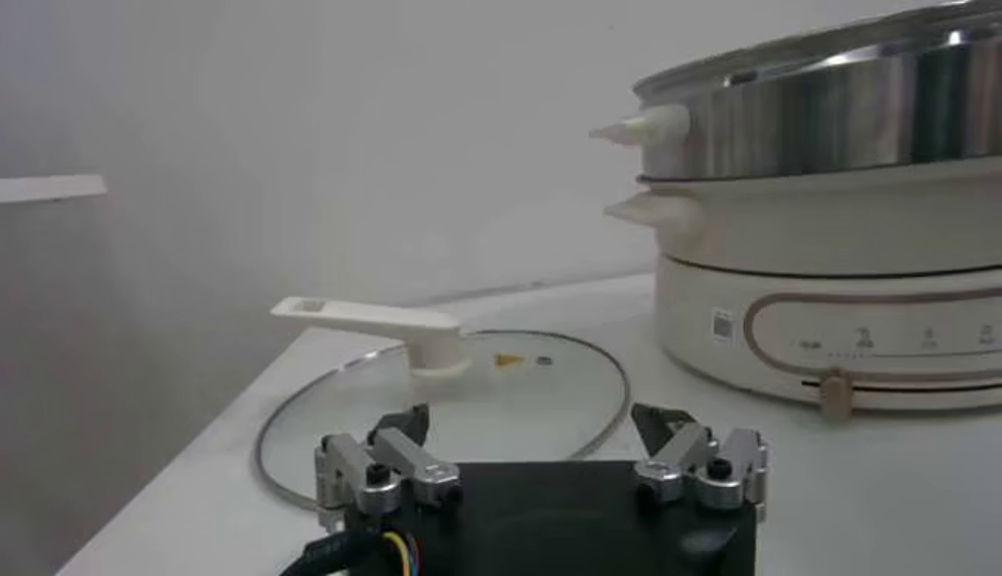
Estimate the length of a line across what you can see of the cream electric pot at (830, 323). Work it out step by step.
Physical span: about 20.4 cm
Edge pixels: (795, 36), (816, 402)
Apparent span = sqrt((816 - 795)^2 + (402 - 36)^2) = 367 px
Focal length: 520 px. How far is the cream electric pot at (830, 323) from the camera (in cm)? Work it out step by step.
Depth = focal length * physical span / apparent span = 520 * 20.4 / 367 = 28.9 cm
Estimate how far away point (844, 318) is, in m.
0.284
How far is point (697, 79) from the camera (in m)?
0.314
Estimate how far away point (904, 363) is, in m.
0.276
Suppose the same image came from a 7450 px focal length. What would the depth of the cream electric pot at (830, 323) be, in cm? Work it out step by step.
Depth = focal length * physical span / apparent span = 7450 * 20.4 / 367 = 414.1 cm
